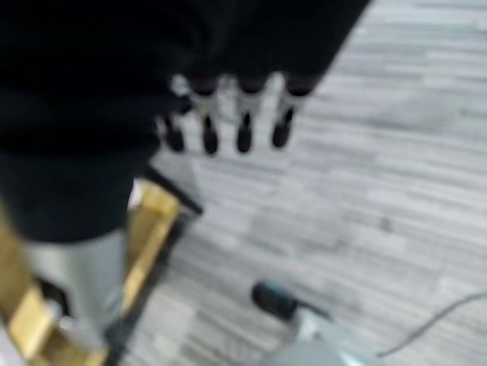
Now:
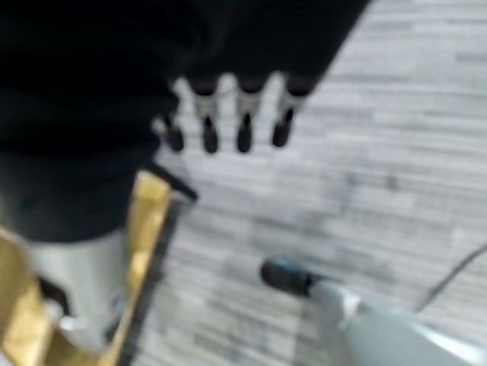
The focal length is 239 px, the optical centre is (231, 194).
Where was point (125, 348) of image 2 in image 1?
[114, 347]
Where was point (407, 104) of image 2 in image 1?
[409, 151]
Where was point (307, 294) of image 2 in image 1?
[290, 320]
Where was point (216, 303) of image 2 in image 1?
[206, 316]
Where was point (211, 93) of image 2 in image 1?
on the gripper
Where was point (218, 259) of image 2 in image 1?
[213, 274]
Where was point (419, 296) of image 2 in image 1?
[399, 337]
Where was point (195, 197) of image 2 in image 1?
[200, 212]
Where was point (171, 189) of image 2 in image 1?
[179, 203]
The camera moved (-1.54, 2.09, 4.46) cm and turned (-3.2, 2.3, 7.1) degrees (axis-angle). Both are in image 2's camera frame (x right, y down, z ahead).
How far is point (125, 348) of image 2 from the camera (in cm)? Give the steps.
In image 1: (114, 347)
Lens distortion: small
Corrected for the turn = (114, 347) rotated by (3.2, -2.3, -7.1) degrees = (125, 345)
Shift in y = 345 - 348 = -3 px, too small to triangulate
Estimated depth ~ 64.0 cm
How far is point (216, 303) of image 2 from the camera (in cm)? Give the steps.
In image 1: (206, 316)
Lens distortion: small
Corrected for the turn = (206, 316) rotated by (3.2, -2.3, -7.1) degrees = (211, 303)
Shift in x = 211 - 216 = -5 px, too small to triangulate
Estimated depth ~ 60.1 cm
